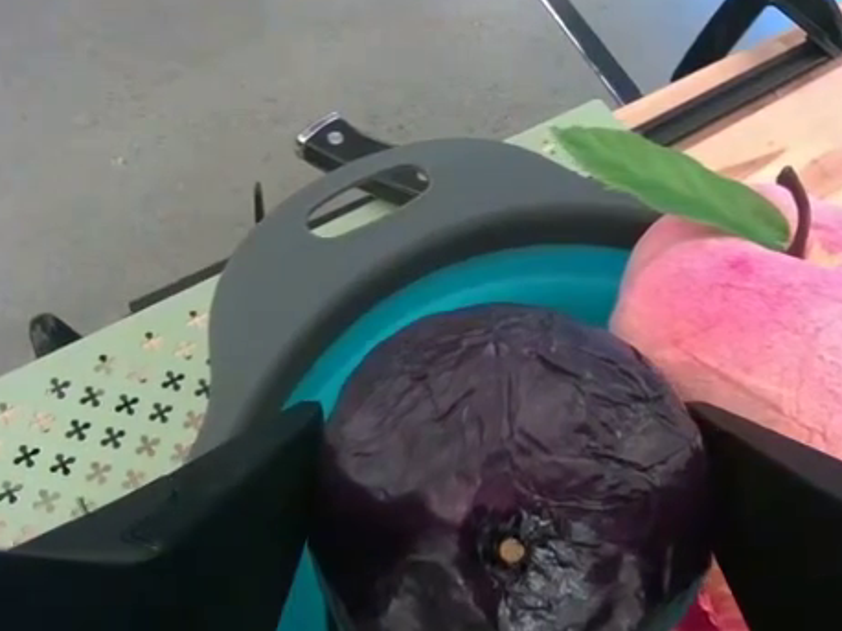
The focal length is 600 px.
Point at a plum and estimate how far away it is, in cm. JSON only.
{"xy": [510, 530], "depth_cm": 7.7}
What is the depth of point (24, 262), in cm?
108.4
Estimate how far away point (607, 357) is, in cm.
9.0
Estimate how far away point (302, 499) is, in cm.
9.2
